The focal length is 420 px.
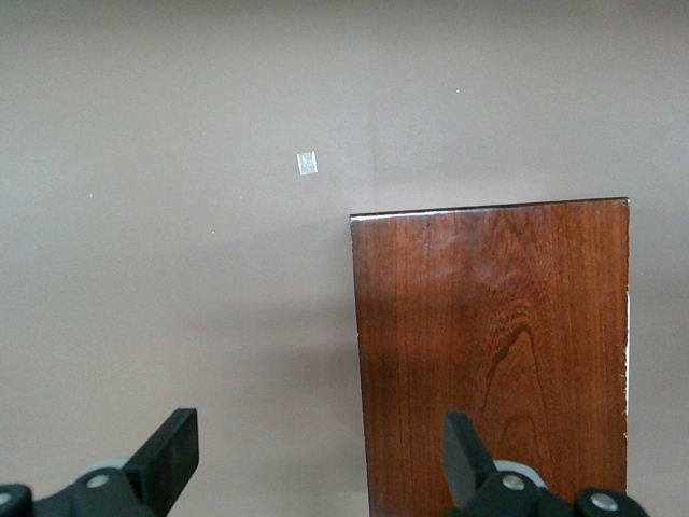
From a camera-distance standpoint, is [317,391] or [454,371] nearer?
[454,371]

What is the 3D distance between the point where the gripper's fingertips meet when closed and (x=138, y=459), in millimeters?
68

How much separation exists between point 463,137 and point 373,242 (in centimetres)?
28.2

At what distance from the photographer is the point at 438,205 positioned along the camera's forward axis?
0.586 meters

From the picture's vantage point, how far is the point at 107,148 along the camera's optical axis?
1.914 feet

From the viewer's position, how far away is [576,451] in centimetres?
40.5

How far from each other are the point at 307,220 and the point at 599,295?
0.368 m

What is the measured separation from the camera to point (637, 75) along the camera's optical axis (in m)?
0.562

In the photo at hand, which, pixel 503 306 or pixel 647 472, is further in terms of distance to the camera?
pixel 647 472

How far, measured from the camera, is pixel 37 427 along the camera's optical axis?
2.079ft

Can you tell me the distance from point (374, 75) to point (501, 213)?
0.301 m

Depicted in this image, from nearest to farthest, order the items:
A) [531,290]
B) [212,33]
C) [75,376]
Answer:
[531,290] < [212,33] < [75,376]

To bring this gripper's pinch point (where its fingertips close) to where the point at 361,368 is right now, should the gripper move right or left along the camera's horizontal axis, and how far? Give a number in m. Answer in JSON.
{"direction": "right", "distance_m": 0.023}

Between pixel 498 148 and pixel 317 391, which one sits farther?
pixel 317 391

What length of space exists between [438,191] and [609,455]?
36.3cm

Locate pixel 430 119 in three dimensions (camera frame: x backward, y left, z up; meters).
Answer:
(-0.572, -0.113, 0.198)

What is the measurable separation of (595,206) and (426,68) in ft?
1.009

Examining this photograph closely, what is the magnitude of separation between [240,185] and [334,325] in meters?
0.240

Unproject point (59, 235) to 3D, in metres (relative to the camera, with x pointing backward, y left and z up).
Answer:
(-0.599, 0.417, 0.040)

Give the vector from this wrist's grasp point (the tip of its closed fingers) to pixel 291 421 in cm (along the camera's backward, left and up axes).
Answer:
(-46.1, 7.5, -17.6)

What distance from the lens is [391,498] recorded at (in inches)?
16.21

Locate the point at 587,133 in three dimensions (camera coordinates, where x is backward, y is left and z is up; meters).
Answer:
(-0.571, -0.330, 0.180)

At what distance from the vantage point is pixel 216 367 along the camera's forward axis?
618 mm

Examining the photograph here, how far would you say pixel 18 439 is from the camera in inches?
25.04

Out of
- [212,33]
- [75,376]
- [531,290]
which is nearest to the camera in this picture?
[531,290]

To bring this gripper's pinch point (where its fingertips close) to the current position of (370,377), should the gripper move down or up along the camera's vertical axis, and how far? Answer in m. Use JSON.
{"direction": "down", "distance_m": 0.047}

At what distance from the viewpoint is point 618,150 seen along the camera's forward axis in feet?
1.880
